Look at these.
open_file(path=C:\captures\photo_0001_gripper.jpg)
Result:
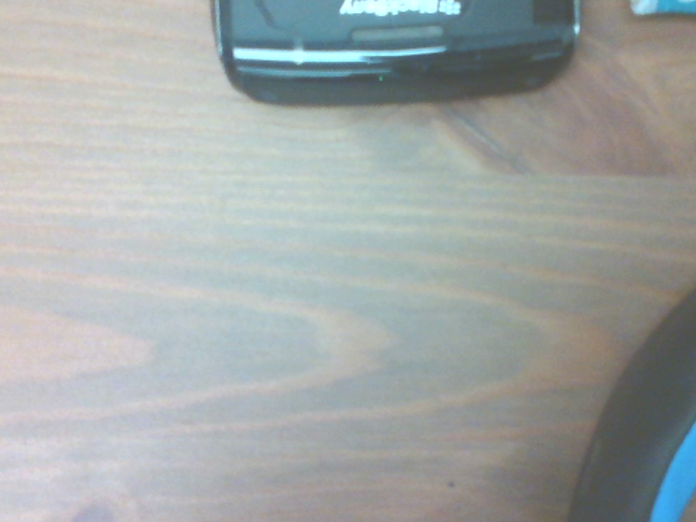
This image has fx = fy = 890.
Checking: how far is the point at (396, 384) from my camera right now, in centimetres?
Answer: 15.2
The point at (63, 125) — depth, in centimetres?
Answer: 15.6
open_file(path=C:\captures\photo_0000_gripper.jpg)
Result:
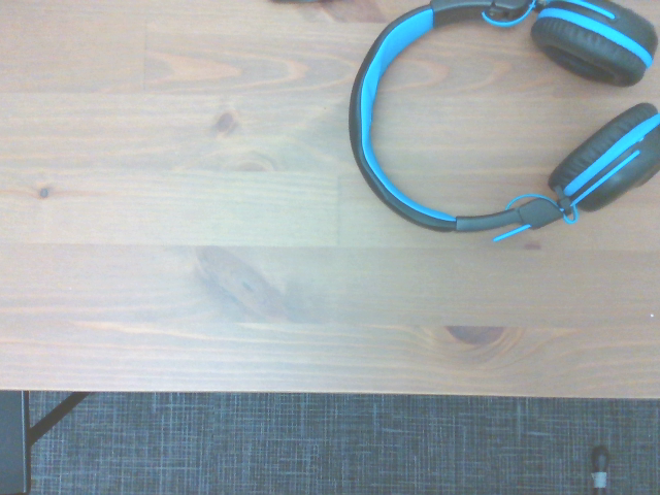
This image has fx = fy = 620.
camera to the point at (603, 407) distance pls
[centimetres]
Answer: 110.5
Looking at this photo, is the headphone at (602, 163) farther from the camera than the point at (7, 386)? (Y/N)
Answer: N
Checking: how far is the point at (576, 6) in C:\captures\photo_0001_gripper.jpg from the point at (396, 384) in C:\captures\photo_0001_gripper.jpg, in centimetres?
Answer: 6.9
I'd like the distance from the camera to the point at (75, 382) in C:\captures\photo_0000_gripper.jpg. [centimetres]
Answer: 36.9
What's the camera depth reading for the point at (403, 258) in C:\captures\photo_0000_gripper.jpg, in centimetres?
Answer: 37.2
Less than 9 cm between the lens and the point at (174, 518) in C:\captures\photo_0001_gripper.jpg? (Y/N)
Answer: N
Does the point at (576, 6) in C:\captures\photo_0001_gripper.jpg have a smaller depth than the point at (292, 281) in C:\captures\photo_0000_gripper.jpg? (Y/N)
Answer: Y
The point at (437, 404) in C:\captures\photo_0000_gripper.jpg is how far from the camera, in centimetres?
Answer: 110.8
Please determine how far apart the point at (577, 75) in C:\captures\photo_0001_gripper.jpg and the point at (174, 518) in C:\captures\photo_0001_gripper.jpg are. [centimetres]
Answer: 10.2
